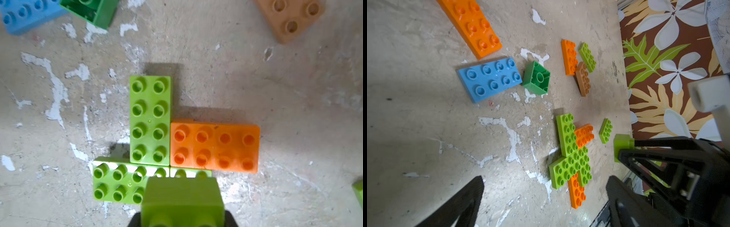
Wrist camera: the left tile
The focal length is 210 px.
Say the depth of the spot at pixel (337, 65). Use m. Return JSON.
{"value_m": 0.154}

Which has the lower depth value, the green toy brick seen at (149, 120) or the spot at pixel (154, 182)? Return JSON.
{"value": "spot at pixel (154, 182)"}

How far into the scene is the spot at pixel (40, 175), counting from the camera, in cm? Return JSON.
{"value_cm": 20.5}

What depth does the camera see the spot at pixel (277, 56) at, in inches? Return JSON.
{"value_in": 6.2}

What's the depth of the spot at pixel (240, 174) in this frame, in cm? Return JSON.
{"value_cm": 17.6}

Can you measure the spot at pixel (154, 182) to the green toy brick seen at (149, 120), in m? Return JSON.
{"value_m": 0.072}

